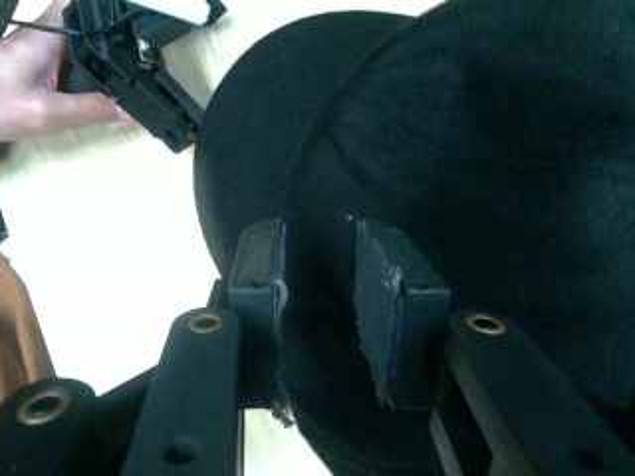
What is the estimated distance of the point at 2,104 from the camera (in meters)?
0.26

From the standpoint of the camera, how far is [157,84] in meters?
0.27

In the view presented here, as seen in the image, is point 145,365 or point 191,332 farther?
point 145,365

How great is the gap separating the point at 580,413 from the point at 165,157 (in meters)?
0.33

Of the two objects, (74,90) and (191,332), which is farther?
(74,90)

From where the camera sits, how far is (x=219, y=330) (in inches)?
2.74

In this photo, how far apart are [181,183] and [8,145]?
14.7 centimetres

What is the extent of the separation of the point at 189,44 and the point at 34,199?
0.581 feet

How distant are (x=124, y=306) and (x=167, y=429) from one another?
0.995ft

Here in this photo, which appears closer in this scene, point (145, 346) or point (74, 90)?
point (74, 90)

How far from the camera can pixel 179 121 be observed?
0.910ft

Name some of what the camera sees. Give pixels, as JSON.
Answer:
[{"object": "cap", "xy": [530, 179]}]

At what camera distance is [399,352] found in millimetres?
79

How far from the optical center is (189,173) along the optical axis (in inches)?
13.24

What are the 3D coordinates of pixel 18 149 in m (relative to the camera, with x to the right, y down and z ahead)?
(-0.243, -0.072, 0.327)

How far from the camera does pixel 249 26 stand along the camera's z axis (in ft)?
1.15

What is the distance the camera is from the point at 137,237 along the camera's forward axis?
0.33 m

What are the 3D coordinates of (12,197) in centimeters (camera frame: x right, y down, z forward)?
(-24.5, -3.3, 32.2)
